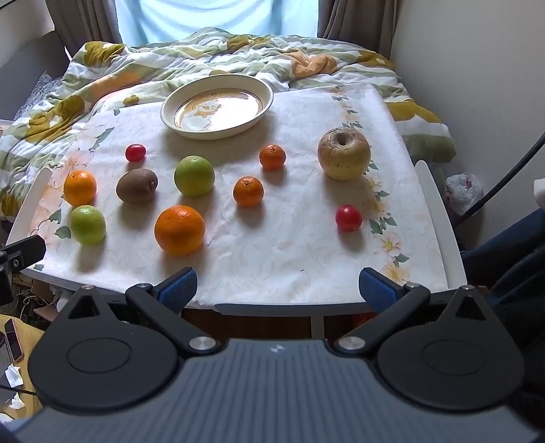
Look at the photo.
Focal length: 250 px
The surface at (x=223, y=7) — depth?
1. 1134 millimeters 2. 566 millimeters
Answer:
1. 1134 millimeters
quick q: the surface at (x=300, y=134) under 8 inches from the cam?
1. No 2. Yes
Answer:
1. No
